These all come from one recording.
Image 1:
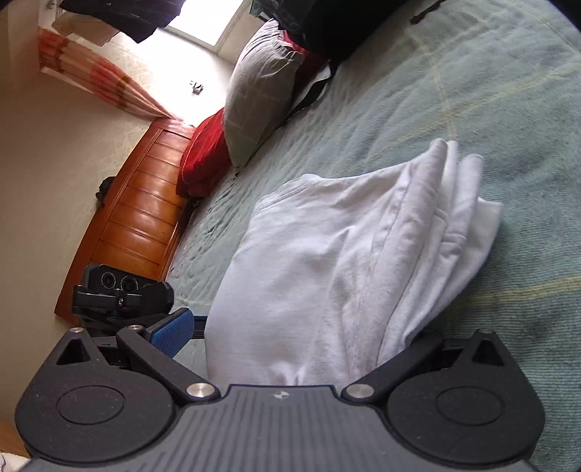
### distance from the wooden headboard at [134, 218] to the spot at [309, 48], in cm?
132.1 centimeters

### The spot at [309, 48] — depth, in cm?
44.8 centimeters

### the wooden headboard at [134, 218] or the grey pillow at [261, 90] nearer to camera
the grey pillow

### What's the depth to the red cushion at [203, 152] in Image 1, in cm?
113.1 centimeters

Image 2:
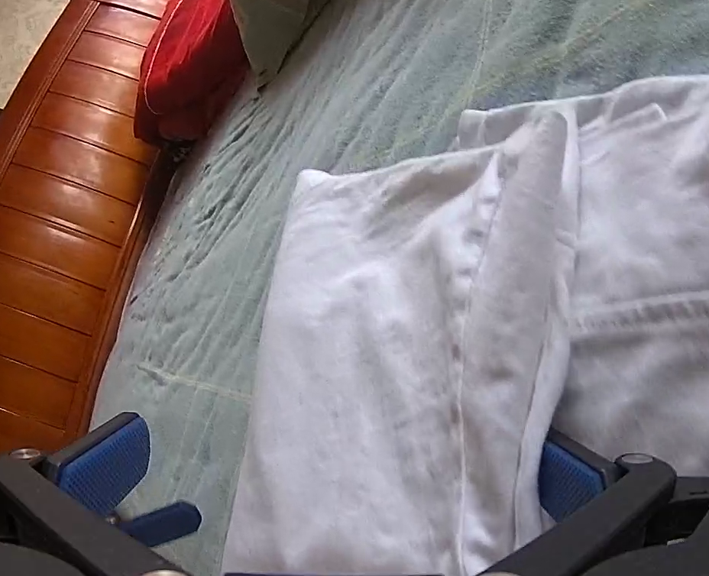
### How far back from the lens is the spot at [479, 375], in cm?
13.7 centimeters

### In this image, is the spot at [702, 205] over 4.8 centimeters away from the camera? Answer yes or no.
yes

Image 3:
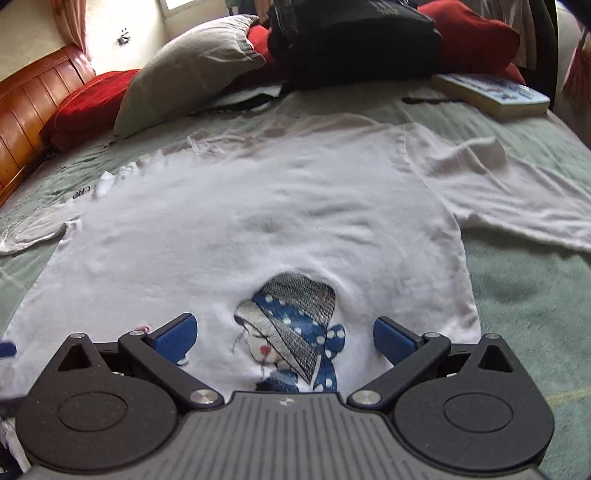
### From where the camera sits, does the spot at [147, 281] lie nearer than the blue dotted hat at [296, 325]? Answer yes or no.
no

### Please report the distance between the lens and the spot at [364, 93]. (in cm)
40.9 centimeters

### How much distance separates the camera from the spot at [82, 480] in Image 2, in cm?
9.6 centimeters

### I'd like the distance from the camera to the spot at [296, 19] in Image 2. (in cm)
69.1 centimeters

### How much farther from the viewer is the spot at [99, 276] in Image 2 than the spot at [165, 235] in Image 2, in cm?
20.6 centimeters

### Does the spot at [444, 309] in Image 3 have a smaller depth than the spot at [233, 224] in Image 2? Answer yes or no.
yes

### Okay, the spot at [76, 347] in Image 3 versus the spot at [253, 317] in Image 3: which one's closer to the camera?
the spot at [76, 347] in Image 3

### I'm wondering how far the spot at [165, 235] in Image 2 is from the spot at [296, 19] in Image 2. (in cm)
62.1 centimeters

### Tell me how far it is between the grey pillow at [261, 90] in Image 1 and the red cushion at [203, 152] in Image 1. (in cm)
57.6 centimeters

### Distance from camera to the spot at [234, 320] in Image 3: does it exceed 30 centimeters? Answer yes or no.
no

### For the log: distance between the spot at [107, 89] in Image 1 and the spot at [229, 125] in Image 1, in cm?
143.1 centimeters

